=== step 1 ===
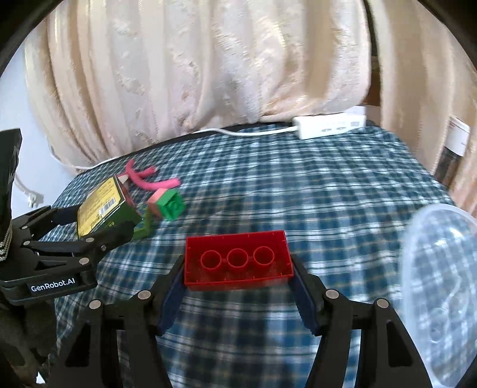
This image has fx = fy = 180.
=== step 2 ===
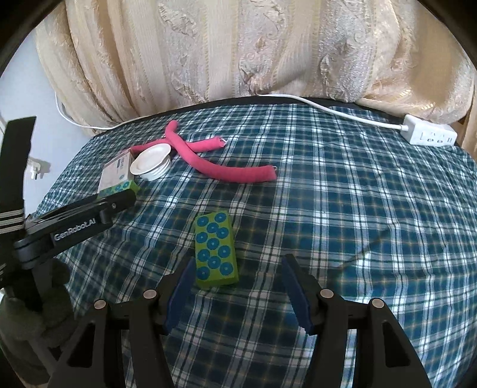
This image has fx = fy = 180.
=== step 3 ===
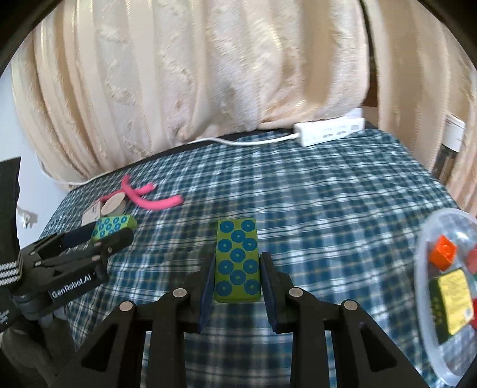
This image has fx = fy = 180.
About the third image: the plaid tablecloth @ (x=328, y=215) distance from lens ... 0.209 m.
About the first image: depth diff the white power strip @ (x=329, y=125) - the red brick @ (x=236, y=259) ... 0.223 m.
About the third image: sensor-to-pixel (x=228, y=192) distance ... 0.285 m.
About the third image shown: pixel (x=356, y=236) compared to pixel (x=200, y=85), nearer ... Pixel (x=356, y=236).
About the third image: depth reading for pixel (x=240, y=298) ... 0.102 m.
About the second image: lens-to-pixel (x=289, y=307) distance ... 0.111 m.
